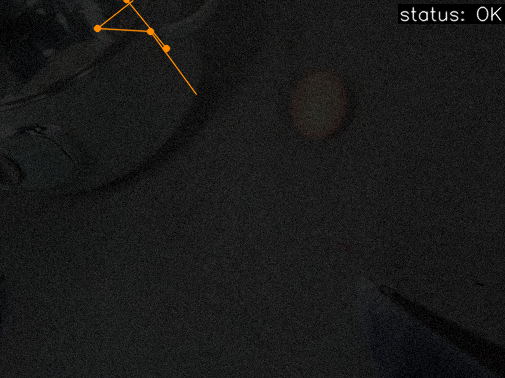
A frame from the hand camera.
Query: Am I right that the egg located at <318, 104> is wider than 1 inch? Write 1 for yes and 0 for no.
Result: 1
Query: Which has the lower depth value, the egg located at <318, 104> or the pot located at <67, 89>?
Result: The pot
